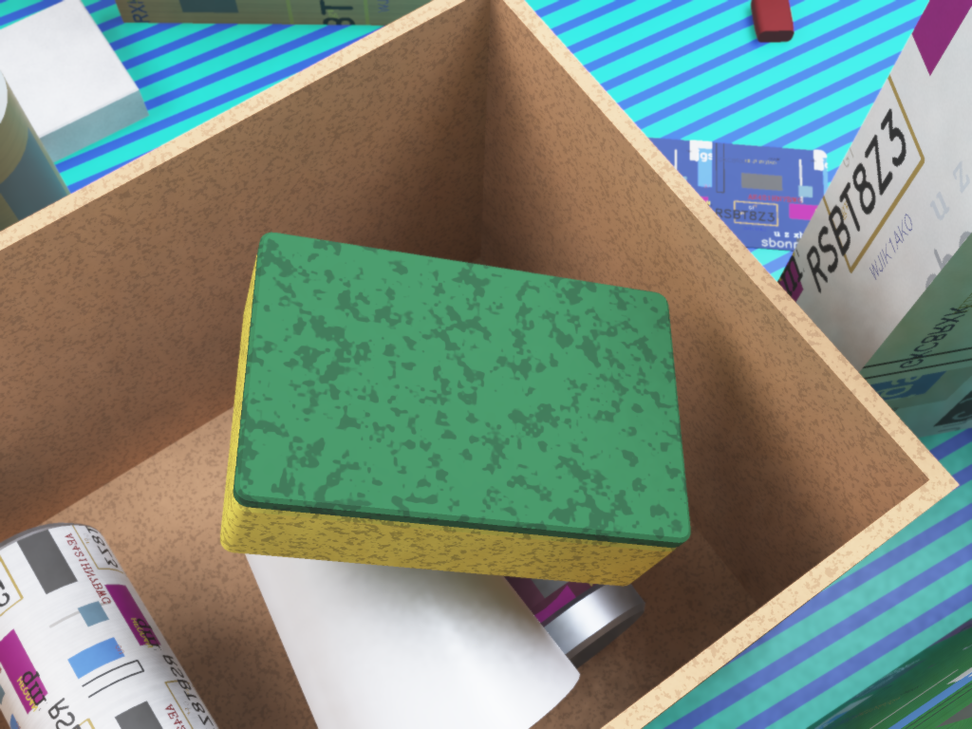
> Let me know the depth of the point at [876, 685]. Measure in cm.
41.1
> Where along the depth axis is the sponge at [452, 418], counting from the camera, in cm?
28.6
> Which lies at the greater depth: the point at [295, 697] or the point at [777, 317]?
point at [295, 697]
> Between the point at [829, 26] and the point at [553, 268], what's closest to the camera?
point at [553, 268]
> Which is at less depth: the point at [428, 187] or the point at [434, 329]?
point at [434, 329]
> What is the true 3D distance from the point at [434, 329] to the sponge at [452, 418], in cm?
2.5
